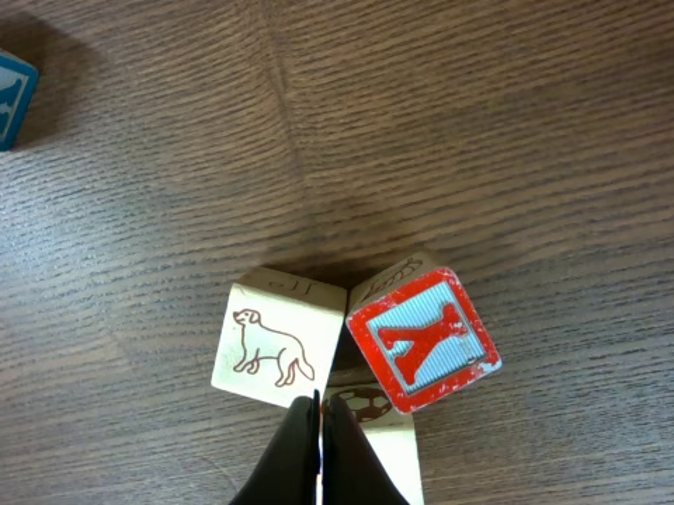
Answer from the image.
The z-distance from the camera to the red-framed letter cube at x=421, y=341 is 11.4 cm.
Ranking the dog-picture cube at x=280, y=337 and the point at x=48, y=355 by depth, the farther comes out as the point at x=48, y=355.
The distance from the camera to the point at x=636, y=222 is 13.7 cm.
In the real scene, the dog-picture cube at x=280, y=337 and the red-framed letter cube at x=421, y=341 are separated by 3.6 cm, point to point.
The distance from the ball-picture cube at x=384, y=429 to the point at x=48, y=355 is 11.7 cm.
